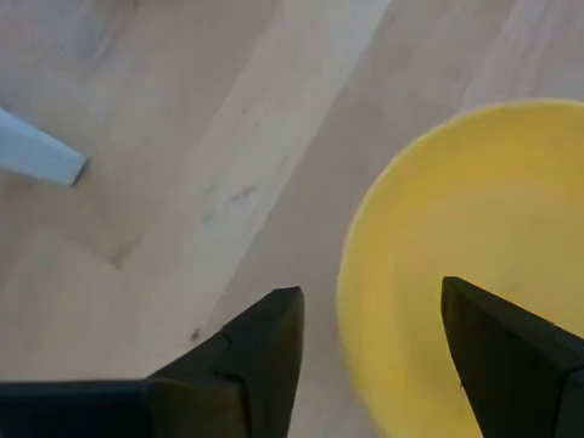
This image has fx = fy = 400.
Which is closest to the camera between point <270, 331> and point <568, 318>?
point <270, 331>
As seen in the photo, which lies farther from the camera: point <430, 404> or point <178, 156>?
point <178, 156>
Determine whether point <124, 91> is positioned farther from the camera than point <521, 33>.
Yes.
